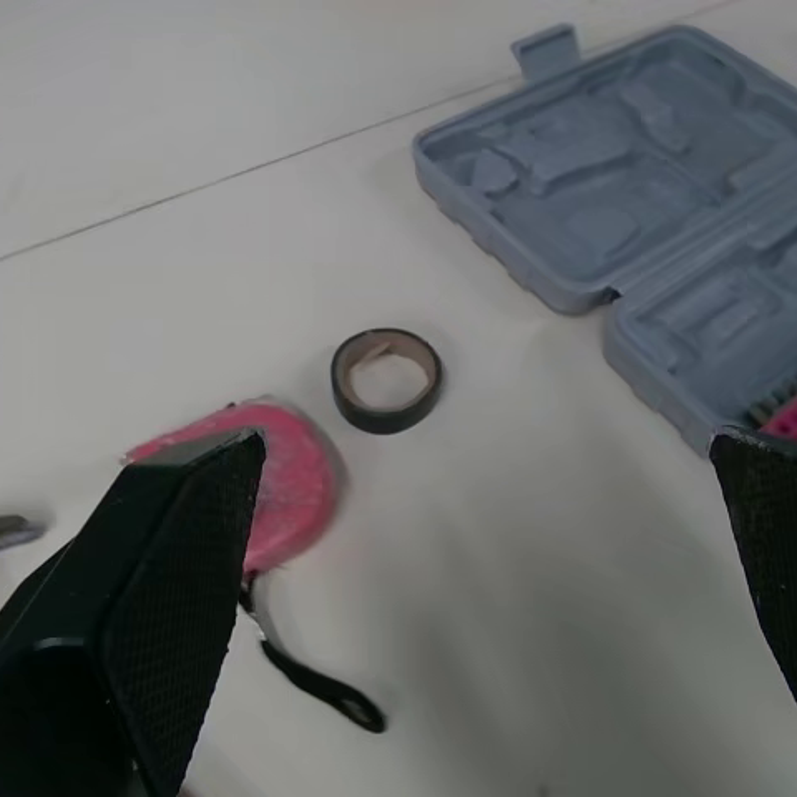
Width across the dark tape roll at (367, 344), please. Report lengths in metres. Around 0.042 metres
